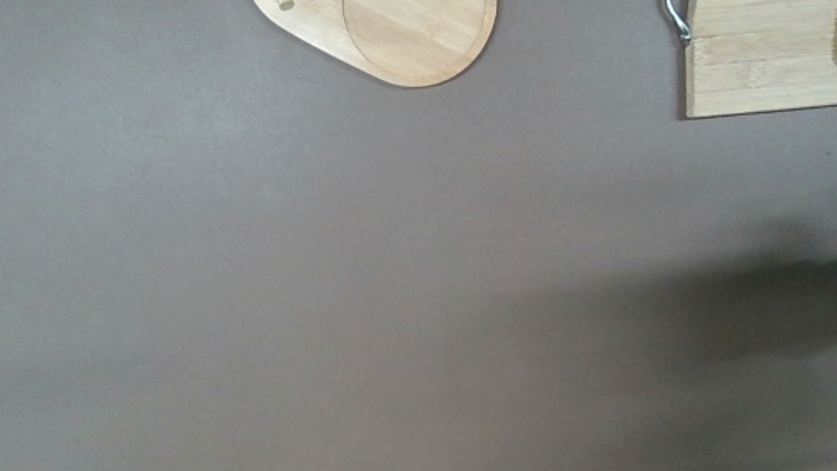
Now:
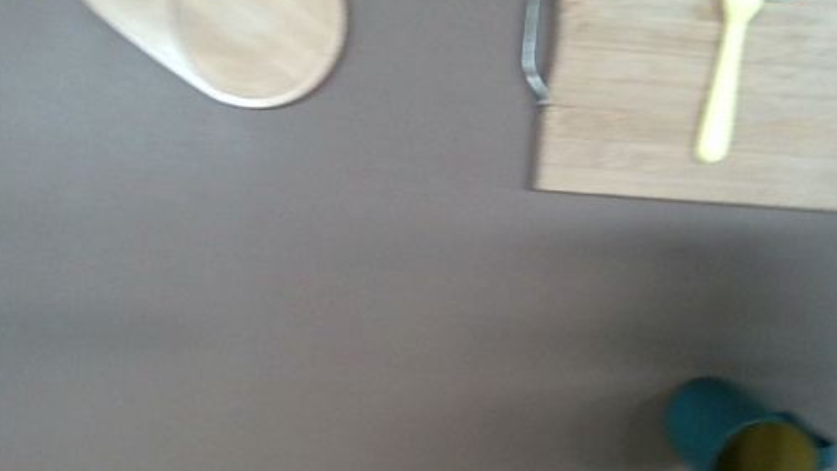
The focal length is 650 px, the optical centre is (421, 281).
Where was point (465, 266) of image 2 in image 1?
[630, 200]
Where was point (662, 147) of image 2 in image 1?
[804, 58]
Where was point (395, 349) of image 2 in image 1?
[575, 287]
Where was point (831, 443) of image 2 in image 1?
out of view
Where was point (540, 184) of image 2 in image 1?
[693, 112]
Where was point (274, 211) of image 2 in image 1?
[452, 177]
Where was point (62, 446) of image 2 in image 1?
[286, 421]
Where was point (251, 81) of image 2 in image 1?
[419, 61]
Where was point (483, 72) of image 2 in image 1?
[627, 18]
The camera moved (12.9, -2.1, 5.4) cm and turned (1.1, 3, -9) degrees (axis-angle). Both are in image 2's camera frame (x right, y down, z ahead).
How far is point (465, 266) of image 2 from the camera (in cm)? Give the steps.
In image 1: (630, 200)
Lens distortion: small
Without the rotation = (630, 200) rotated by (-1.1, -3, 9) degrees = (602, 244)
Disparity in x = 602 - 465 = 137 px
Pixels from centre = 602 - 421 = 181 px
Depth = (focal length * move right - pixels from centre * move ahead) / disparity = (650 * 12.9 - 181 * 5.4) / 137 = (8385 - 977.4) / 137 = 7407.6 / 137 = 54.1 cm
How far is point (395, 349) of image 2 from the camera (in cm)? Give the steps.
In image 1: (575, 287)
Lens distortion: small
Without the rotation = (575, 287) rotated by (-1.1, -3, 9) degrees = (536, 320)
Disparity in x = 536 - 395 = 141 px
Pixels from centre = 536 - 421 = 115 px
Depth = (focal length * move right - pixels from centre * move ahead) / disparity = (650 * 12.9 - 115 * 5.4) / 141 = (8385 - 621) / 141 = 7764 / 141 = 55.1 cm
